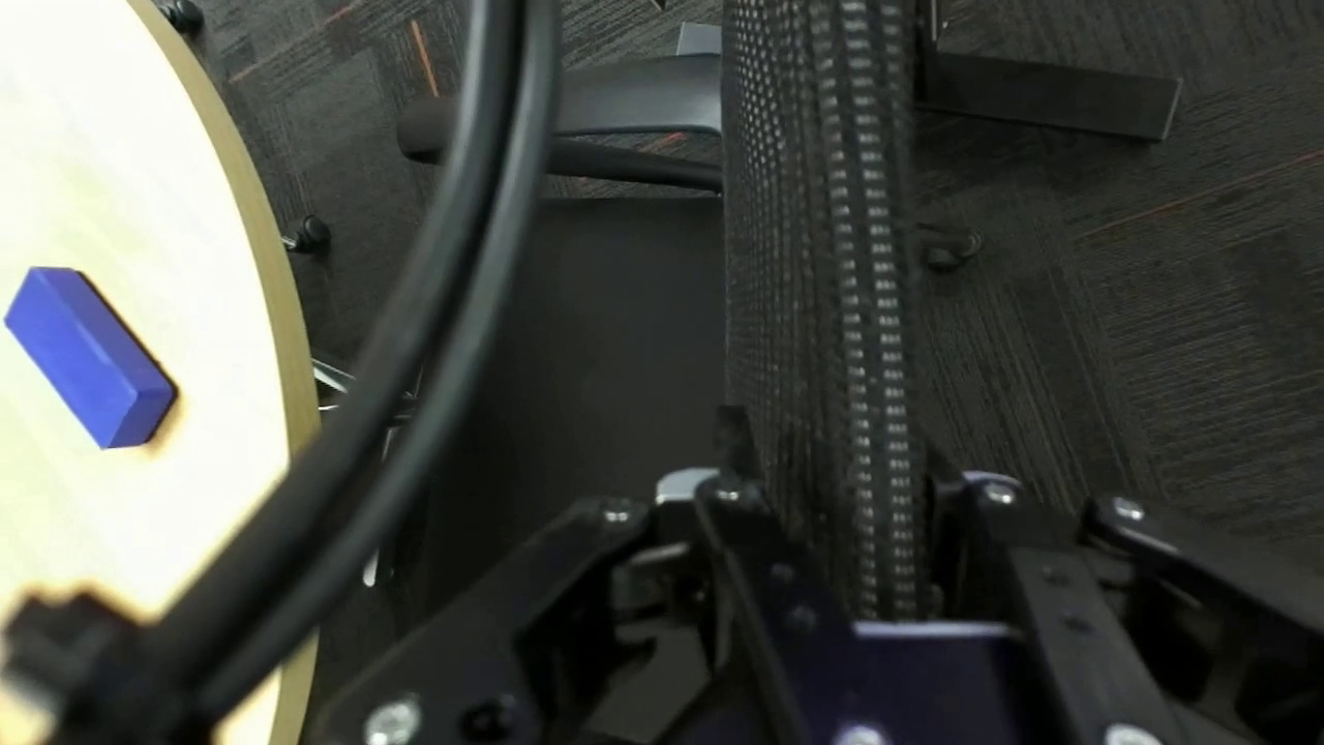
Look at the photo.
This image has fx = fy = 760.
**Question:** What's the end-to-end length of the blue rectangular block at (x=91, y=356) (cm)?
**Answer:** 13.0cm

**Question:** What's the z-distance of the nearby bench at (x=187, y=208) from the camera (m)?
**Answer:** 0.466m

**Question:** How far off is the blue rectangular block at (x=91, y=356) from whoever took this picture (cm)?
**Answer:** 46.7cm

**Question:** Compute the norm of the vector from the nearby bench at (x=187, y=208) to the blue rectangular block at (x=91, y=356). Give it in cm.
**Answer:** 10.9cm

